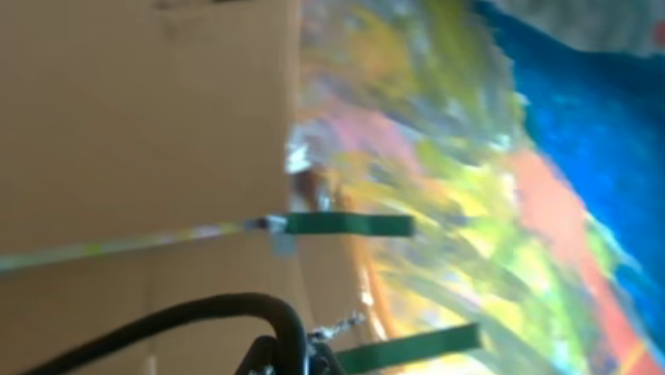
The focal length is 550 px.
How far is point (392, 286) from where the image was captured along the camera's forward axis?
3.475 ft

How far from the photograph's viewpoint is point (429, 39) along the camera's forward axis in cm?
130.4

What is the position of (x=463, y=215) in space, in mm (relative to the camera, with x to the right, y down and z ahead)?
(262, 56, 1130)

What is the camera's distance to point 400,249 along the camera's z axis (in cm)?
109.1

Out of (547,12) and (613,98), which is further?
(547,12)

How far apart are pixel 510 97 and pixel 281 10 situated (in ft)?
2.629

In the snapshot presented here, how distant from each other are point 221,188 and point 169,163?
0.130 metres

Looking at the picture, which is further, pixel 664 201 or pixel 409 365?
pixel 664 201

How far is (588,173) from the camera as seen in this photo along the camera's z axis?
1171 millimetres

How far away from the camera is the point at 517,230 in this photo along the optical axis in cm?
112.1

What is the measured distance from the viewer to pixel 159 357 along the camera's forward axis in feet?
3.258

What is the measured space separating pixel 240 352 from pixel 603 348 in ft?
2.165

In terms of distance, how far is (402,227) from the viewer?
3.649 ft

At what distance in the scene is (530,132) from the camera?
121.0cm

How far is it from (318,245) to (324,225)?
0.145 feet

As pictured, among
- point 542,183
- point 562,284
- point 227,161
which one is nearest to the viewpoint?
point 227,161

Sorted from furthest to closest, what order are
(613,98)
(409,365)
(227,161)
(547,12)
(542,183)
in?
(547,12), (613,98), (542,183), (409,365), (227,161)

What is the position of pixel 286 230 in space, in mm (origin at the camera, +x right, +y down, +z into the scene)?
(-94, 85, 1093)

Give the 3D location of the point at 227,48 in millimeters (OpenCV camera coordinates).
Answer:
(-121, -159, 616)

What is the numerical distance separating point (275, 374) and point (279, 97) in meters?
0.658

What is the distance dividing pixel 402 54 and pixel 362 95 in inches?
5.92

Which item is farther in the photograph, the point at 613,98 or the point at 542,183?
the point at 613,98

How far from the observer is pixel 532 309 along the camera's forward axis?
3.465 feet
